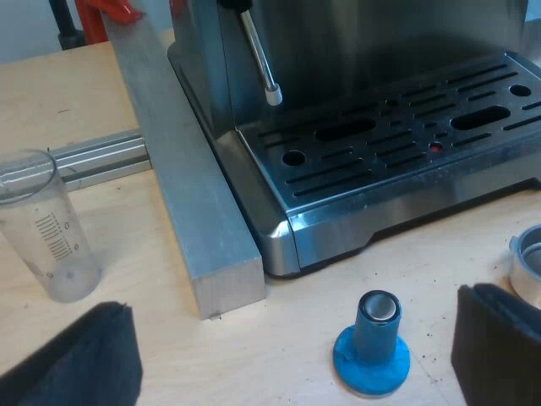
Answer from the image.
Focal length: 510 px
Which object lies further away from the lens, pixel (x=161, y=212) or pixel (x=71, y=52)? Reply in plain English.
Pixel (x=71, y=52) is the more distant one.
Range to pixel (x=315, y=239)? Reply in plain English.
Approximately 37.5cm.
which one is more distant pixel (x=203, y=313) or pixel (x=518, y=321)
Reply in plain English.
Pixel (x=203, y=313), I'd say.
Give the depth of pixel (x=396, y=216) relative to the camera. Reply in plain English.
The depth is 39.6cm.
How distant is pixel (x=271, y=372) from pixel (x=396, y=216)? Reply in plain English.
About 15.1cm apart.
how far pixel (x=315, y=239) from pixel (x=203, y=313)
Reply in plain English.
Roughly 9.8cm.
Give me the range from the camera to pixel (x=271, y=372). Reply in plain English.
Pixel (x=271, y=372) sits about 34.7cm away.
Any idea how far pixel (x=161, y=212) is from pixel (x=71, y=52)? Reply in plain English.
Estimated: 32.8cm.
